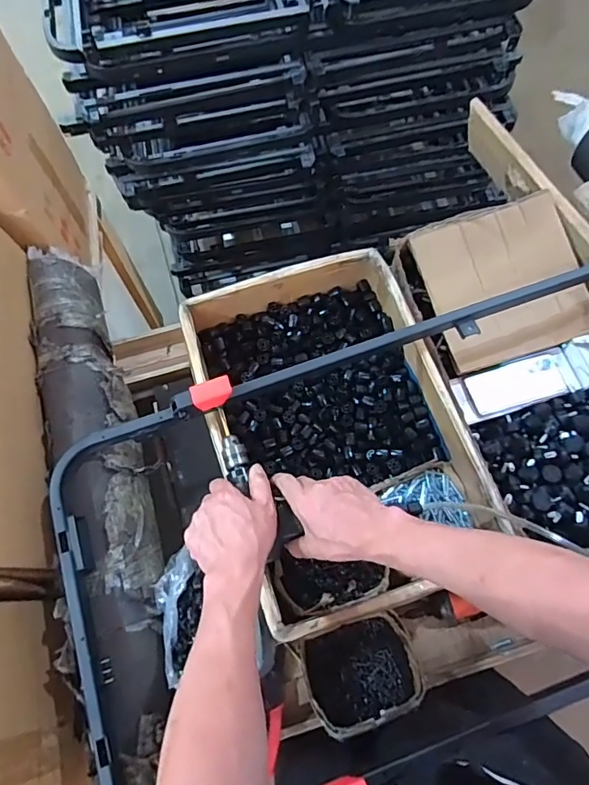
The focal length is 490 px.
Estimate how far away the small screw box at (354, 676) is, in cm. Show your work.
Edges: (309, 697), (414, 657)
Real size ≈ 16.4 cm
Size in the image = √((414 - 309)² + (697 - 657)²) = 112 px
Distance from the camera = focal length × real size / size in the image = 490 × 16.4 / 112 = 71.7 cm
